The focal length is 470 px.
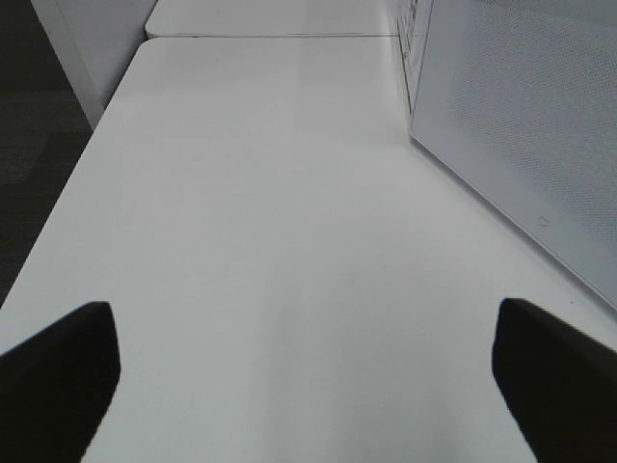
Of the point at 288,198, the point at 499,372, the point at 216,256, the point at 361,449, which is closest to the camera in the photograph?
the point at 499,372

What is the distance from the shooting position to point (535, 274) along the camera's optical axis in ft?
1.35

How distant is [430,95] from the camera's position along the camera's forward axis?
468mm

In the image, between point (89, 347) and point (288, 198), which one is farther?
point (288, 198)

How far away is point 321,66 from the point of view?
64.0cm

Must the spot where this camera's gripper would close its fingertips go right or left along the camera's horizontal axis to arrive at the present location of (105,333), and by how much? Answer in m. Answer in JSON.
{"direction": "left", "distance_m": 0.047}

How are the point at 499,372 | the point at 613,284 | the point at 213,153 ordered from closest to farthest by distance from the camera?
the point at 499,372
the point at 613,284
the point at 213,153

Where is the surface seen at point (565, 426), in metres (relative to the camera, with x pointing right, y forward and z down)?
(0.050, 0.093, 0.042)

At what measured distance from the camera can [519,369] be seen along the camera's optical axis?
110 millimetres

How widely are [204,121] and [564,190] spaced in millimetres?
392

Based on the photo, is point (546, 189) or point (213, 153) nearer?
point (546, 189)

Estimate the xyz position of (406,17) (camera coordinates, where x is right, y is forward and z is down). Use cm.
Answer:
(12.3, 59.1, -23.7)

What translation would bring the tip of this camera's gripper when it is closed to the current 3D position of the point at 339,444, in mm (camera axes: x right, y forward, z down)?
(23, 206, 128)

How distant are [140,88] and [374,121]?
309 mm

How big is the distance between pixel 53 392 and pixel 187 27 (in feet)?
2.35

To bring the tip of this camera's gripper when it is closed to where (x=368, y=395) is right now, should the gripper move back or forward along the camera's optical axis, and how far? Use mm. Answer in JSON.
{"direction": "forward", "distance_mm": 227}

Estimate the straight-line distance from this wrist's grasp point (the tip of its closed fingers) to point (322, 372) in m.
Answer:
0.26

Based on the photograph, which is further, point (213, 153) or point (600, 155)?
point (213, 153)

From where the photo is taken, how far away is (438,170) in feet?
1.65

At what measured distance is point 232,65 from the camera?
653 millimetres

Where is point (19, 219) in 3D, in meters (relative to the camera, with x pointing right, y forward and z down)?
(-0.914, 1.530, 0.029)

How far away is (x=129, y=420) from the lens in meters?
0.34

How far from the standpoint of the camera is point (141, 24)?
719 millimetres

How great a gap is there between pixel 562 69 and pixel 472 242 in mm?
167

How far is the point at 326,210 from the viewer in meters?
0.47

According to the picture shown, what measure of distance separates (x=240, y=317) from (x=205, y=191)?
156 millimetres

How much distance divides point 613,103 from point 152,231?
388 millimetres
